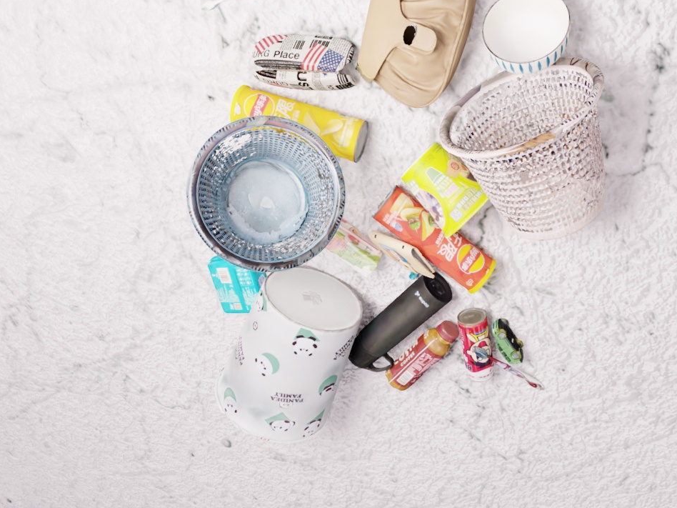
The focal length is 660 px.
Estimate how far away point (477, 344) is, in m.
1.167
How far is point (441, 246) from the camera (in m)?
1.058
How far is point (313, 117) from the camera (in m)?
1.013
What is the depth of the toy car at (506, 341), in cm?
117.9
